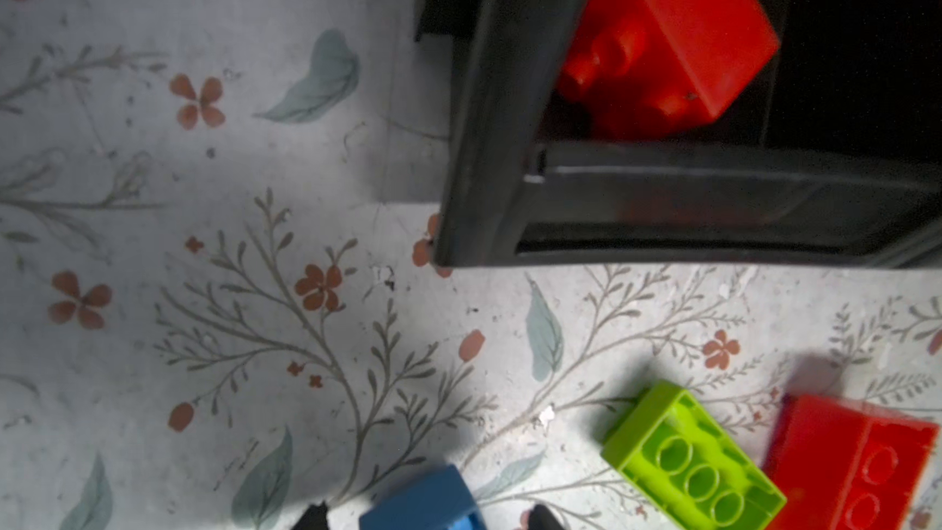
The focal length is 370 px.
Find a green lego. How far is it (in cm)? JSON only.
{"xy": [670, 448], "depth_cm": 12.1}
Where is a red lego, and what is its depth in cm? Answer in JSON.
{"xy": [847, 457], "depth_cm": 11.5}
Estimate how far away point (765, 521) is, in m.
0.125
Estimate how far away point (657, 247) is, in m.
0.079
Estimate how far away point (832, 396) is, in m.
0.140
